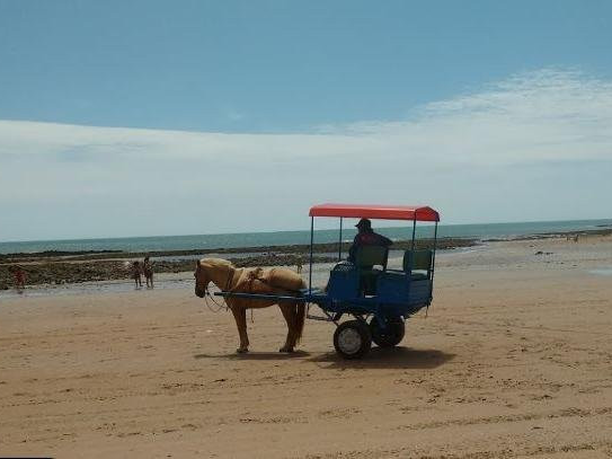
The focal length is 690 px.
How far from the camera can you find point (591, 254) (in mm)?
45121

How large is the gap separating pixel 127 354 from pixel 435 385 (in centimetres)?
593

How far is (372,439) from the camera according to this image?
6.81 m

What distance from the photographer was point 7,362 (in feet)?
39.3

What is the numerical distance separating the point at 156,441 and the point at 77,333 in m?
9.56

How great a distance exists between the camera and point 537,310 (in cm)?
1644

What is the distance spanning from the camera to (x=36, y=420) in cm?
791

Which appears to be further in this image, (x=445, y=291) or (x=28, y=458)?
(x=445, y=291)

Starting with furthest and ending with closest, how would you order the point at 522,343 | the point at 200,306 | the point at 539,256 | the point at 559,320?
the point at 539,256 > the point at 200,306 > the point at 559,320 > the point at 522,343

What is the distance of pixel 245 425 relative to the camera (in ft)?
24.4

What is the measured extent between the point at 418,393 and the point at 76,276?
35544 mm

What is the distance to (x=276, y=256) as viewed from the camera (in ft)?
190

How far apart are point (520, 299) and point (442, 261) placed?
26762 mm

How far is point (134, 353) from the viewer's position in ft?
41.0

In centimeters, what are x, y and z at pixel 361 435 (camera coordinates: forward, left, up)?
(693, -55, -206)

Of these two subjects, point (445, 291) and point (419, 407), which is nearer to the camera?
point (419, 407)

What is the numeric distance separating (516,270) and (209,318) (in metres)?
19.6

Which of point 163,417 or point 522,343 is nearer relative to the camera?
point 163,417

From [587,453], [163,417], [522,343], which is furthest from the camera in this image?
[522,343]

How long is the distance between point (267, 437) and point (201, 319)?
10848 mm

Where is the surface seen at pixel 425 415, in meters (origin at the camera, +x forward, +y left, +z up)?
(7.61, -1.31, -2.04)

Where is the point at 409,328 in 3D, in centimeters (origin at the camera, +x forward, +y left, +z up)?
(1463, -219, -209)

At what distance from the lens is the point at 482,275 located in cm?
3036
